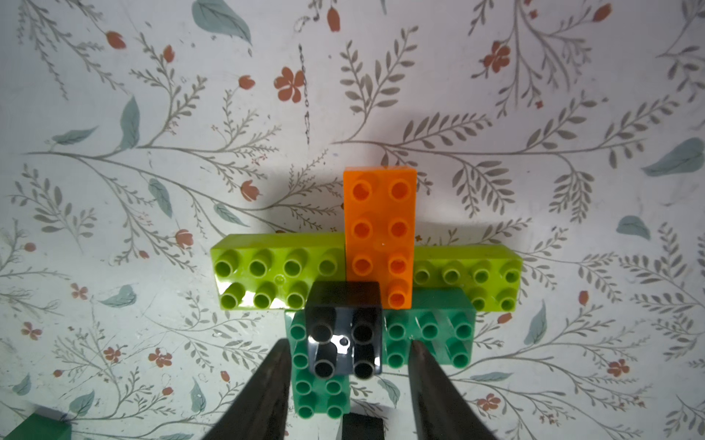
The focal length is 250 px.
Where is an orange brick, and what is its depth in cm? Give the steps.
Location: (380, 190)
Edges: (345, 237), (413, 237)
Span in the image = 413 − 345 = 68 px
True span ≈ 3.1 cm
Distance = focal length × true span ÷ span in the image = 250 × 3.1 ÷ 68 = 11.4 cm
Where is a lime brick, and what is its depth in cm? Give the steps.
Location: (268, 268)
Edges: (214, 272), (344, 270)
Span in the image = √((344 − 214)² + (272 − 270)²) = 130 px
True span ≈ 6.3 cm
Distance = focal length × true span ÷ span in the image = 250 × 6.3 ÷ 130 = 12.1 cm
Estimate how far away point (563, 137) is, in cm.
13.6
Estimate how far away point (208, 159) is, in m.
0.144
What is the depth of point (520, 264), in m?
0.131
